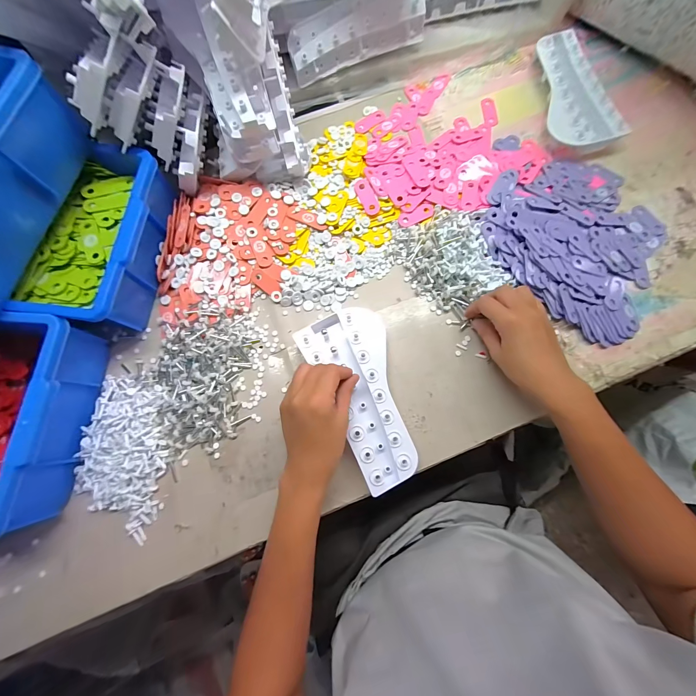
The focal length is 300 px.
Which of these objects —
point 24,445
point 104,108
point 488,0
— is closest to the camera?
point 24,445

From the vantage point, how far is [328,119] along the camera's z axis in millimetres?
525

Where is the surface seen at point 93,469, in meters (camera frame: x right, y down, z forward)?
(-0.322, 0.154, 0.376)

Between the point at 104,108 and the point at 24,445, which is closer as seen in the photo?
the point at 24,445

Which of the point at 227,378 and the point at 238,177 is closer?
the point at 227,378

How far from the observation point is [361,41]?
48.5 cm

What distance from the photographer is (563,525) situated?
0.95 meters

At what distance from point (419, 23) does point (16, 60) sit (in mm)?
550

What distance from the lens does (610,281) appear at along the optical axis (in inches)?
16.77

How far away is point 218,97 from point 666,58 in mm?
723

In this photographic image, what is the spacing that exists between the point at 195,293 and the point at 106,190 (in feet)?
0.60

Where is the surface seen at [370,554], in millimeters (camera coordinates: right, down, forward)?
(33, 306, 439)

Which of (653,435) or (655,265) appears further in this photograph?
(653,435)

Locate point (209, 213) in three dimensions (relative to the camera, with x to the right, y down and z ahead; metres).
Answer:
(-0.211, -0.206, 0.453)

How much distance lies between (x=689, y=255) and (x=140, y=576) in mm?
870

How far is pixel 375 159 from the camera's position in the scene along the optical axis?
486 millimetres

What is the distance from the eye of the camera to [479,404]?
403 millimetres

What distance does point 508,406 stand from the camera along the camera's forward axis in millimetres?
395

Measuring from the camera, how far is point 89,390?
398 mm

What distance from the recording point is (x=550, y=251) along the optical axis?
1.395 feet

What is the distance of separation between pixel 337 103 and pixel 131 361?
55.8 cm

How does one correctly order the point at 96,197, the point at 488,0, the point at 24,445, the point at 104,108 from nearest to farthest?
the point at 24,445, the point at 104,108, the point at 96,197, the point at 488,0

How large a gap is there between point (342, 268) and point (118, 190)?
0.34m
